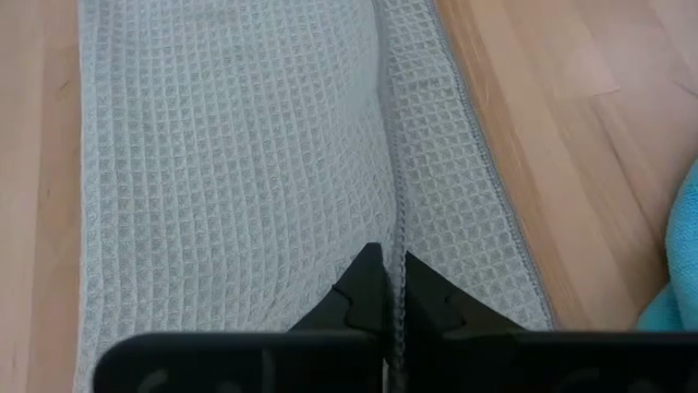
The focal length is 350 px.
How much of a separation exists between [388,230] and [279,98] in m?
0.095

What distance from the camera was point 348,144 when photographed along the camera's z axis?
189 millimetres

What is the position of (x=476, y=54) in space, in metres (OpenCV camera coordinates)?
(0.075, -0.088, 0.213)

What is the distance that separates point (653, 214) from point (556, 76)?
92mm

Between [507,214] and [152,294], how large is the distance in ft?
0.586

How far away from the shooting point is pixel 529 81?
20.8cm

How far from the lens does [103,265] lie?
16.7cm

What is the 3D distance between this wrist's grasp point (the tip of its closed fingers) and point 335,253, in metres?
0.066

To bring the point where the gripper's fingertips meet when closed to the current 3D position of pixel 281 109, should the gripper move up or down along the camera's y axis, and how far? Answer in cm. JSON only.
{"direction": "up", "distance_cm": 6.9}

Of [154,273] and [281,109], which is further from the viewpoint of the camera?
[281,109]

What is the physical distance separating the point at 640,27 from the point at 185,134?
28.4 cm

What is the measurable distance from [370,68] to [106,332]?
0.619ft

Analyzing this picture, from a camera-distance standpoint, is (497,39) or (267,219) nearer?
(267,219)

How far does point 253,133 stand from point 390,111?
0.251 ft

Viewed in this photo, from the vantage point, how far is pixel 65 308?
16.5 cm

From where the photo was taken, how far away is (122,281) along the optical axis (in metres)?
0.166

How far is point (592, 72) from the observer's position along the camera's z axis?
210mm

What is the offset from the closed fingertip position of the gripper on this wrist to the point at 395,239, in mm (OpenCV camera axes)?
(11, 1, 64)

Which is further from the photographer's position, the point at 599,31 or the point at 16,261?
the point at 599,31

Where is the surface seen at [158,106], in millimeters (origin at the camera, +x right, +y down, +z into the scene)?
(-107, -52, 195)

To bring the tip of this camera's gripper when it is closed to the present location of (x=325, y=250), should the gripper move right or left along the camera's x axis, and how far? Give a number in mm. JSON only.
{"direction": "left", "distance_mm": 23}

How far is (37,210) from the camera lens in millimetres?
179

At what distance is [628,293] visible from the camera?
6.74 inches

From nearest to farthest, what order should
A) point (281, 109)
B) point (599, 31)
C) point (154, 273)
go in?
point (154, 273) → point (281, 109) → point (599, 31)

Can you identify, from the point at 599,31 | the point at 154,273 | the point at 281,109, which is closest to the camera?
the point at 154,273

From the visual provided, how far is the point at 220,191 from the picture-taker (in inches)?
7.13

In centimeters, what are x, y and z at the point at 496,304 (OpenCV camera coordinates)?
(6.9, 5.0, 16.7)
